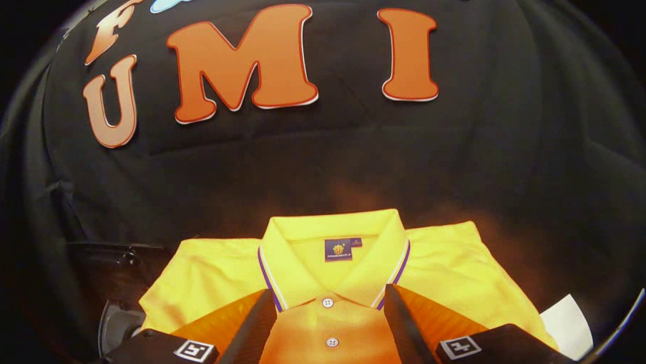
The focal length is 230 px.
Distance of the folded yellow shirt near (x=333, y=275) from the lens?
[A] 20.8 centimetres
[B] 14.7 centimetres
[A]
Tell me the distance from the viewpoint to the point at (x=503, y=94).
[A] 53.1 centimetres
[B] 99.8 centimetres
[A]
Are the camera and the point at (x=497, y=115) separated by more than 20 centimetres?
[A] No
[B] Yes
[B]
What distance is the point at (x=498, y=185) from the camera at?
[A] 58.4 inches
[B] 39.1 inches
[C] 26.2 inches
[C]
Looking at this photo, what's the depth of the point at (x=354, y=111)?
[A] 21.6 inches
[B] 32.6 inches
[A]
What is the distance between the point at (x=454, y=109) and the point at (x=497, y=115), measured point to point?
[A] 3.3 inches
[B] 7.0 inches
[B]
